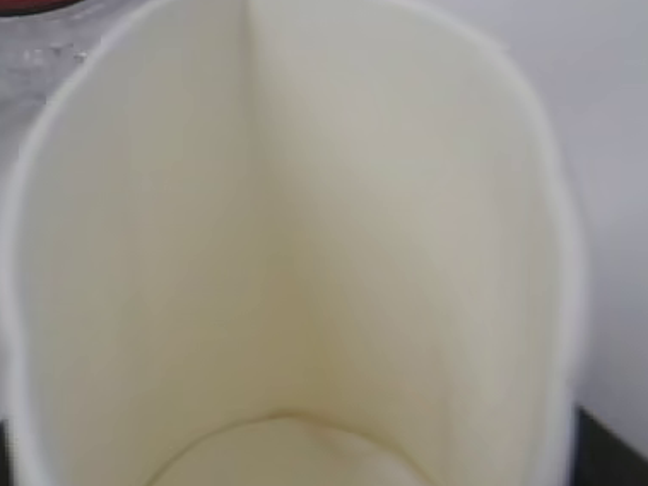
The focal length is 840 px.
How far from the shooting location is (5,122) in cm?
28.4

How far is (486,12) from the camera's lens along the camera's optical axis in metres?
0.289

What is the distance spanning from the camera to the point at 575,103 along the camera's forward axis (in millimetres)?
249

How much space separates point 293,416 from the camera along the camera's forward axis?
0.182 metres

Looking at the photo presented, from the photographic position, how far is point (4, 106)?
29.0 cm

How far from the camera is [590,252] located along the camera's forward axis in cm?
20.5

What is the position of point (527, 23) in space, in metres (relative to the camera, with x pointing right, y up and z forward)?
(0.068, 0.073, 0.280)

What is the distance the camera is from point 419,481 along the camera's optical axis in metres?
0.170

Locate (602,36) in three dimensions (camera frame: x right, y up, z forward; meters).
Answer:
(0.089, 0.066, 0.269)

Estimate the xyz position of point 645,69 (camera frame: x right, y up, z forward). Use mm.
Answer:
(96, 52, 255)

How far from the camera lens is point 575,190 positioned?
0.218 metres

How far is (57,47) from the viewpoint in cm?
26.6
